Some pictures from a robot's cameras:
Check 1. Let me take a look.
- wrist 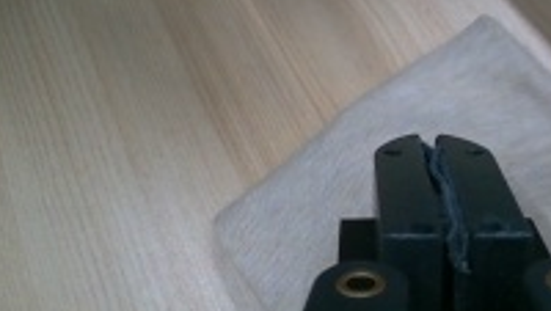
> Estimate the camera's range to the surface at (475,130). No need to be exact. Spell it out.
Fifteen centimetres.
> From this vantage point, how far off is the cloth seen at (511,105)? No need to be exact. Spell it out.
Fifteen centimetres.
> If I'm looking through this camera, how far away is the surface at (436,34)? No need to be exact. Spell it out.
Seventeen centimetres.
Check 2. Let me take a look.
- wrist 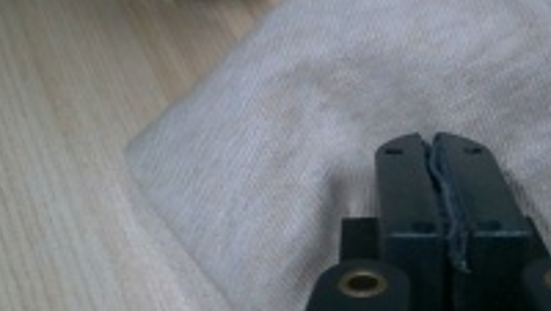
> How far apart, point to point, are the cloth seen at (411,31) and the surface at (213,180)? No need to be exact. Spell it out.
Five centimetres.
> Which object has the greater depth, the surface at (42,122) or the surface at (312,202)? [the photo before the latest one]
The surface at (42,122).
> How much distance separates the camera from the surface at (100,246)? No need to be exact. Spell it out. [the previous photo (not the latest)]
Seventeen centimetres.
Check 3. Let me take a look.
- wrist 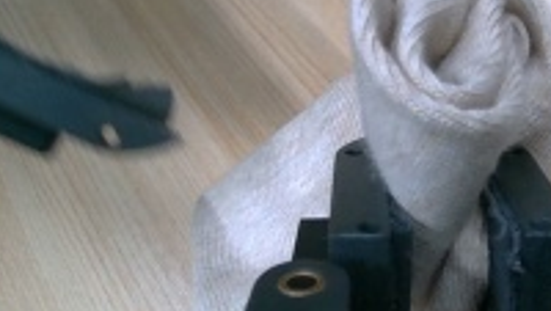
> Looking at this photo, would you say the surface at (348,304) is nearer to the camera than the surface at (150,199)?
Yes.
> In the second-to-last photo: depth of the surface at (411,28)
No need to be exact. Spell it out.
Eleven centimetres.
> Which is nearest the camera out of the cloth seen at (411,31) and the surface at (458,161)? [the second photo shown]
The surface at (458,161).
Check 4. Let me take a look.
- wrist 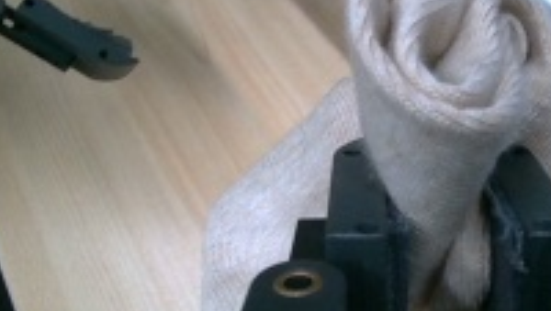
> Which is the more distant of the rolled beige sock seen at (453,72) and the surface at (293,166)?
The surface at (293,166).
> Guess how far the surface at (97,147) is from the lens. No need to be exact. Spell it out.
Twenty-nine centimetres.
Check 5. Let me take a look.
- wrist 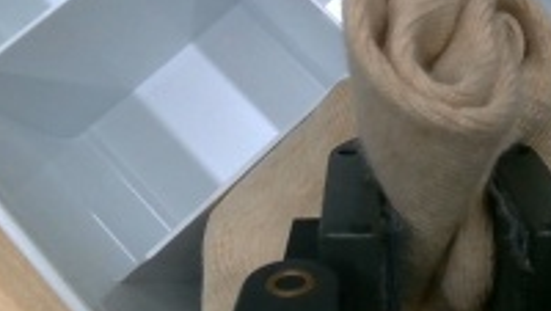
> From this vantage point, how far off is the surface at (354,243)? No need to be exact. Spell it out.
Seven centimetres.
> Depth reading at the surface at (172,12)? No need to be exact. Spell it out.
Nineteen centimetres.
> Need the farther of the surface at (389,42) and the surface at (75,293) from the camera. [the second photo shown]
The surface at (75,293).
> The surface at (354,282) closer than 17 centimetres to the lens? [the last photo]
Yes.
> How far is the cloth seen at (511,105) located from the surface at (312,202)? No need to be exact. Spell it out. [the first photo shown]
Six centimetres.
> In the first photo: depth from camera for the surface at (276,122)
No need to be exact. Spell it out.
Seventeen centimetres.
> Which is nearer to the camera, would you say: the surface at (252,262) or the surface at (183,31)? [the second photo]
The surface at (252,262).
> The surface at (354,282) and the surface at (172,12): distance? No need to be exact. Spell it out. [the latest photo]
Thirteen centimetres.
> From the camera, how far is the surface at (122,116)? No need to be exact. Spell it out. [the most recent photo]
Twenty centimetres.
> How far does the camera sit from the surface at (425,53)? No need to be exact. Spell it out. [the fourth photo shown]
Seven centimetres.
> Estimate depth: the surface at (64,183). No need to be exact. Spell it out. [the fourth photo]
Twenty-nine centimetres.
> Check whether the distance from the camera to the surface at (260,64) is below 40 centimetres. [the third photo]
Yes.
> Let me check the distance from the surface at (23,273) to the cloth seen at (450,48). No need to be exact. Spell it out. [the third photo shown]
Fifteen centimetres.
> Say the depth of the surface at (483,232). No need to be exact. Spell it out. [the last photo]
Eight centimetres.
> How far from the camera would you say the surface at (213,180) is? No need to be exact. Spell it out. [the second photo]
Thirteen centimetres.
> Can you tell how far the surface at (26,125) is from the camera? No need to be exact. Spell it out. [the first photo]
Twenty centimetres.
